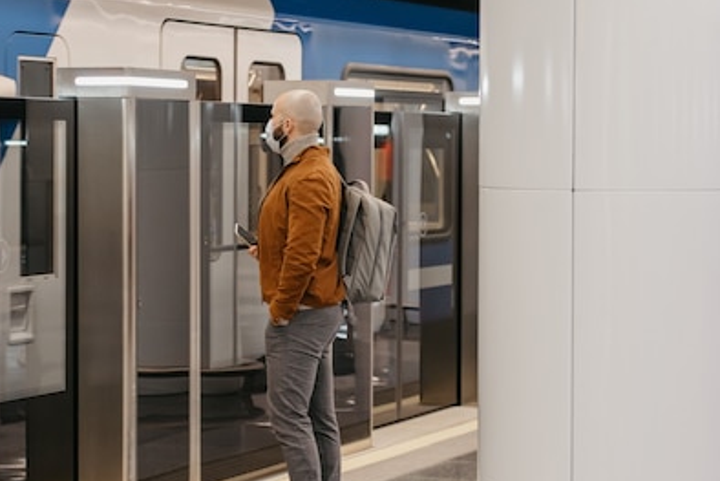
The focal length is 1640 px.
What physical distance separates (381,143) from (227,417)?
2.53m

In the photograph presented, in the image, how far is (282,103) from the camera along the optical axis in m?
6.27

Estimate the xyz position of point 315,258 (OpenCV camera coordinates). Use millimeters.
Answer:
(-165, 67, 6051)

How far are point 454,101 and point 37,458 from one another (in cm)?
418

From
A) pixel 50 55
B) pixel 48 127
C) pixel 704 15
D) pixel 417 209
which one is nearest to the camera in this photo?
pixel 704 15

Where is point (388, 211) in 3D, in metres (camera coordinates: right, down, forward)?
(0.11, -0.11, 6.39)

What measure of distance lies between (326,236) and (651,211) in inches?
61.4

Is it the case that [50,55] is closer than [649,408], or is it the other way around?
[649,408]

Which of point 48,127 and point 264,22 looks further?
point 264,22

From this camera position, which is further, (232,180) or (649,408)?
(232,180)

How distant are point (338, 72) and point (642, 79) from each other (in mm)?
6171

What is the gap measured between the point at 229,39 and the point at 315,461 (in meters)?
4.19

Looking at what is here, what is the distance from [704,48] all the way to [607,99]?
344 mm

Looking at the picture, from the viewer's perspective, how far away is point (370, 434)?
29.1 feet

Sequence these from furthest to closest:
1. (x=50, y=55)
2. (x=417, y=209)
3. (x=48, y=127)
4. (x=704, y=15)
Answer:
(x=417, y=209)
(x=50, y=55)
(x=48, y=127)
(x=704, y=15)

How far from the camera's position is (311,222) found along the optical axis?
6065 mm

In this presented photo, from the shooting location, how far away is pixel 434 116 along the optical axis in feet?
32.9

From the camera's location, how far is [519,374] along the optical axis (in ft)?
17.0

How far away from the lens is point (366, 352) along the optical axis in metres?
8.80

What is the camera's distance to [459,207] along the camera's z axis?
10354 mm

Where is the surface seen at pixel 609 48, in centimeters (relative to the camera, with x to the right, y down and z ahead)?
(76, -58, 501)

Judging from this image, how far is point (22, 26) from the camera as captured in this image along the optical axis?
325 inches

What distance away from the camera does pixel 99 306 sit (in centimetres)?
707
